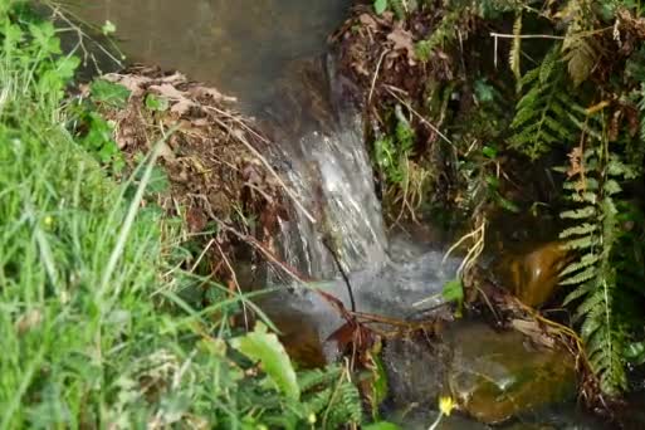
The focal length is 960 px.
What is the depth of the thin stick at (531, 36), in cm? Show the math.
Edge pixels: (489, 35), (564, 37)
Physical size ~ 35.2 cm
Size in the image = sqrt((564 - 489)**2 + (37 - 35)**2) = 75 px
Depth = focal length * physical size / size in the image = 960 * 35.2 / 75 = 450.6 cm
